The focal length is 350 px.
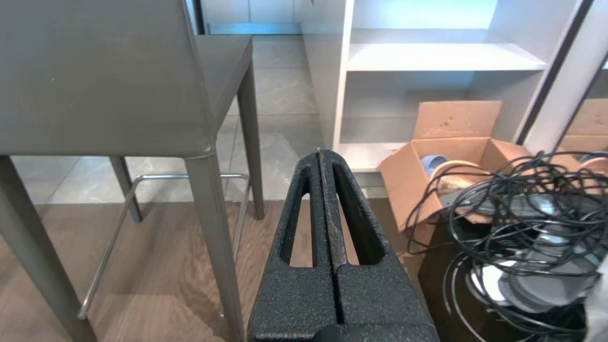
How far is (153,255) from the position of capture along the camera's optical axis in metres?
0.974

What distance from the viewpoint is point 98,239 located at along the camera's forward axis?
3.341 ft

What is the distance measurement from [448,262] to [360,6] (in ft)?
2.782

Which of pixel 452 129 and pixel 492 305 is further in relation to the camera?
pixel 452 129

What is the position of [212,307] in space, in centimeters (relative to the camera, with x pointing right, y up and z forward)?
(-23.0, -34.1, 85.8)

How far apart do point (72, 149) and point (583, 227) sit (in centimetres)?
83.5

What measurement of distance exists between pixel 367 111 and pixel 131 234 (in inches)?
37.98

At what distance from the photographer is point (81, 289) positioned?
0.886m

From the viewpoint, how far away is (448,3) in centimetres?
115.4

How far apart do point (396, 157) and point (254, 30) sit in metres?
1.893

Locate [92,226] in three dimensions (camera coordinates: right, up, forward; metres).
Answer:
(-0.663, -0.173, 1.060)

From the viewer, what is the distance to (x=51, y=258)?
0.614m

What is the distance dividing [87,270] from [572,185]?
1.218 metres

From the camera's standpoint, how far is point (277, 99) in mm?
1754

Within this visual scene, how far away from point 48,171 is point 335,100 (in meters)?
1.092

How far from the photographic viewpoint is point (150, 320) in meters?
0.829

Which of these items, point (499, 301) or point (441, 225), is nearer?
point (499, 301)

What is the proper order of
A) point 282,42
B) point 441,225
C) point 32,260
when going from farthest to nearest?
1. point 282,42
2. point 441,225
3. point 32,260

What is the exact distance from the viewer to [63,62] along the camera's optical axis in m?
0.379

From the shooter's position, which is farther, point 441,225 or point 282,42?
point 282,42

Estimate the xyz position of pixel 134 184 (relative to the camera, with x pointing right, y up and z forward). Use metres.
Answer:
(-0.495, -0.038, 0.995)

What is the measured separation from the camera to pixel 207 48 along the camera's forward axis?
2.243 feet

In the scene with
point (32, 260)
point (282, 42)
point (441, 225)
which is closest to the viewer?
point (32, 260)
